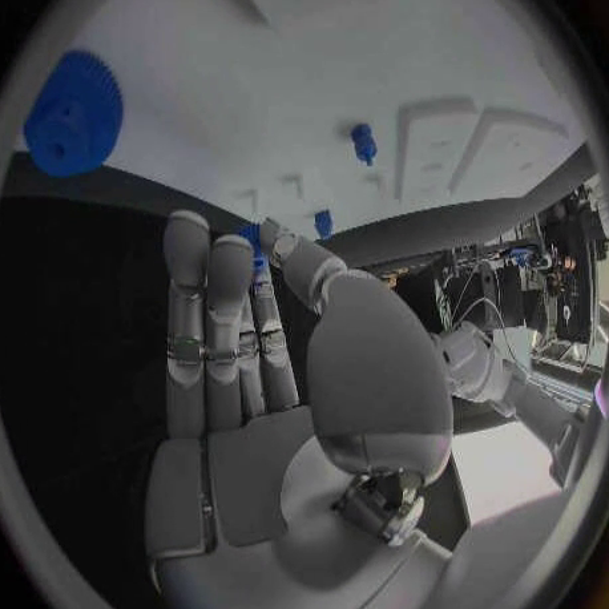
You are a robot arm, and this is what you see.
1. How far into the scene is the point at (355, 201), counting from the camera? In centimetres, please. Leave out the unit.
18.4
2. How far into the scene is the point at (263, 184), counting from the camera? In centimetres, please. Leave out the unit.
13.5
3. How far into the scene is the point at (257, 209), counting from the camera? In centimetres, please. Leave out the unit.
17.0
